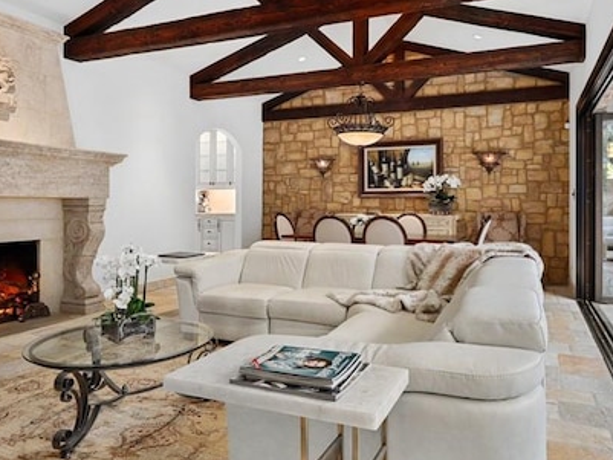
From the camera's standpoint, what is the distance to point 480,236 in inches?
234

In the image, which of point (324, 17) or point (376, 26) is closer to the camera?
point (324, 17)

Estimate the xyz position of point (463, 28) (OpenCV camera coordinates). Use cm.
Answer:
(199, -255, 560)

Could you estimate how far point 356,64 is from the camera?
5563 millimetres

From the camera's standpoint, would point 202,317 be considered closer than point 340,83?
Yes

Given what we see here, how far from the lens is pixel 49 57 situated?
4.91m

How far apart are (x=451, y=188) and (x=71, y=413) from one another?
18.3ft

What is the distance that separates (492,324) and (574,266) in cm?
475

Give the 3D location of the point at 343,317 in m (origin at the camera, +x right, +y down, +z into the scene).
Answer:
(0.27, 0.61, 3.35)

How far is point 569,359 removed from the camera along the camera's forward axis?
333 centimetres

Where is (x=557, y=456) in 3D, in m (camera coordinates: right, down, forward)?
(1.16, 1.04, 2.11)

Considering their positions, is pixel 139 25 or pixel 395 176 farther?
pixel 395 176

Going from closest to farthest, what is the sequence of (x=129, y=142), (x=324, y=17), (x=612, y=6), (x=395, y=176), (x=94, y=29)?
(x=612, y=6), (x=324, y=17), (x=94, y=29), (x=129, y=142), (x=395, y=176)

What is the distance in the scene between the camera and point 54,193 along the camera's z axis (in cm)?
485

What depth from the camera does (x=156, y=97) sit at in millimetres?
6332

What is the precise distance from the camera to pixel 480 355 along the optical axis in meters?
1.53

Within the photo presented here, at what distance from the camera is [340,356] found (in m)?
1.42

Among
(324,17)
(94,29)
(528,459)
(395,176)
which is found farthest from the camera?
(395,176)

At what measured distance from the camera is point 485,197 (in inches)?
273

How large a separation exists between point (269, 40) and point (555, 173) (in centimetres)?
451

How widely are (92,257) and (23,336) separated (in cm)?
111

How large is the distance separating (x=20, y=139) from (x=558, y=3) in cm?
528

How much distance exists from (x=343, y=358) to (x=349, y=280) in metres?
2.50
